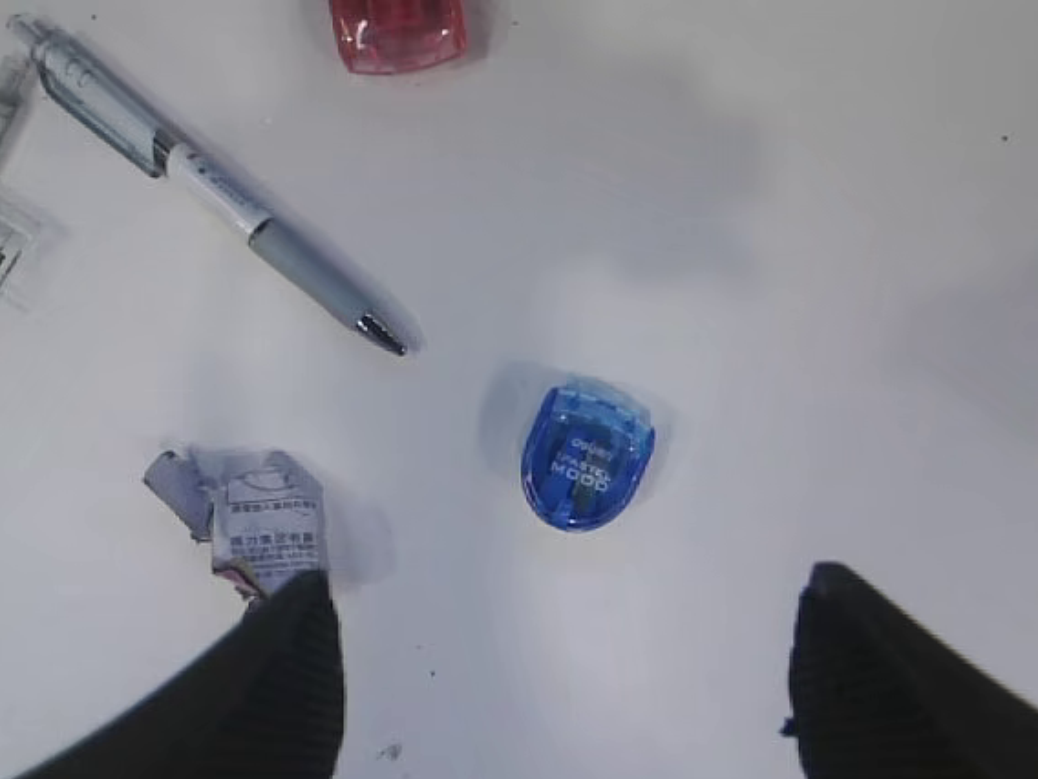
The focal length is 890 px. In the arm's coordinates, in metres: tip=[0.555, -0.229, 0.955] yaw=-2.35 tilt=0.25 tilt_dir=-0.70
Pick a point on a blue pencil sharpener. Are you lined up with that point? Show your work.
Blue pencil sharpener: pixel (589, 459)
Where the gripper would land: (561, 399)
Gap right in the picture ≈ 0.008 m
Gap up in the picture ≈ -0.017 m
Picture right, in the arm's axes = (cos(yaw), sin(yaw)) = (cos(-2.35), sin(-2.35)) = (-0.703, -0.711)
Picture up, in the arm's axes = (-sin(yaw), cos(yaw)) = (0.711, -0.703)
Move = gap right × picture right + gap up × picture up = 0.008 × (-0.703, -0.711) + (-0.017) × (0.711, -0.703) = (-0.018, 0.006) m
New position = tip + move = (0.555, -0.229) + (-0.018, 0.006) = (0.537, -0.223) m
Distance to move = √((-0.018)² + 0.006²) = 0.019 m
Lined up (within 0.02 m)? 0.019 < 0.02, so yes
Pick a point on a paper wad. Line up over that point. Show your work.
Paper wad: pixel (258, 522)
Where the gripper would land: (561, 399)
Gap right in the picture ≈ -0.089 m
Gap up in the picture ≈ -0.034 m
Picture right, in the arm's axes = (cos(yaw), sin(yaw)) = (cos(-2.35), sin(-2.35)) = (-0.703, -0.711)
Picture up, in the arm's axes = (-sin(yaw), cos(yaw)) = (0.711, -0.703)
Move = gap right × picture right + gap up × picture up = -0.089 × (-0.703, -0.711) + (-0.034) × (0.711, -0.703) = (0.038, 0.087) m
New position = tip + move = (0.555, -0.229) + (0.038, 0.087) = (0.593, -0.142) m
Distance to move = √(0.038² + 0.087²) = 0.095 m
Already lined up (within 0.02 m)? 0.095 ≥ 0.02, so no
